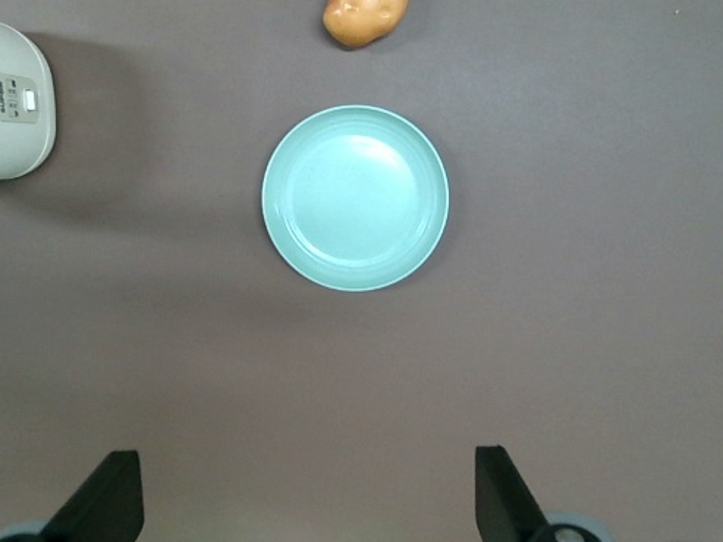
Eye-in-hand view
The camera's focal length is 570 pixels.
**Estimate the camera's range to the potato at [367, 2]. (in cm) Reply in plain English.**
52.4 cm or so.

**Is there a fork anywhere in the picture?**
No, there is no fork in view.

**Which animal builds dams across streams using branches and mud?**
The beaver

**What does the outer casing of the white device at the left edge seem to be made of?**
Smooth plastic

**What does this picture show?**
A pale turquoise plate lies on a plain grey surface, with a shiny tan potato-like object above it, part of a white device with a control panel at the left, and two dark gripper fingers at the bottom.

